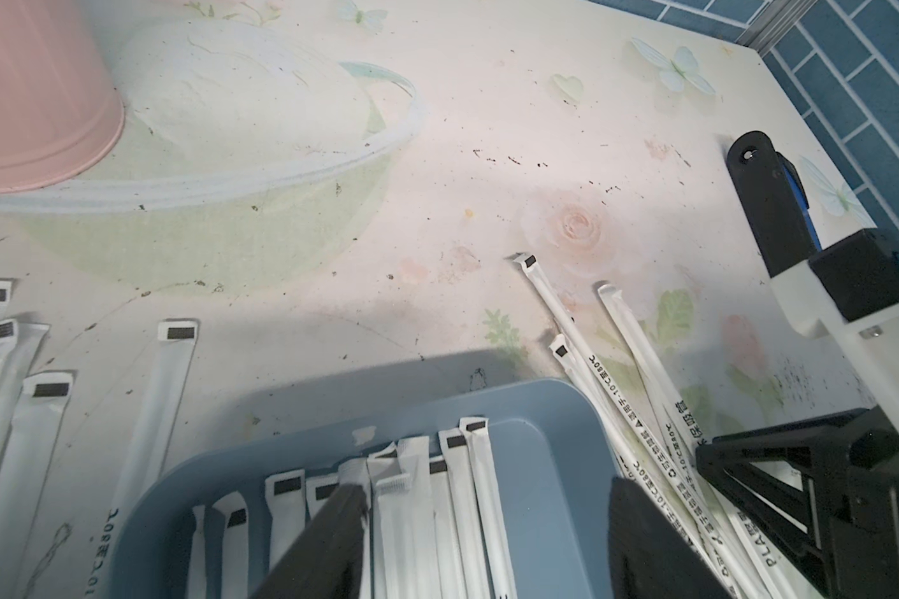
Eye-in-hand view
Say whether the arm needs to shift left or right to align with the pink cup.
Answer:
left
How far must you still advance to be level with the pink cup? Report lengths in inches. Roughly is fine.
Answer:
roughly 4 inches
Where is the pink cup vertically relative to where my hand is pointing, in the wrist camera image? Report lengths in inches. Roughly is fine.
Answer:
up: 2 inches
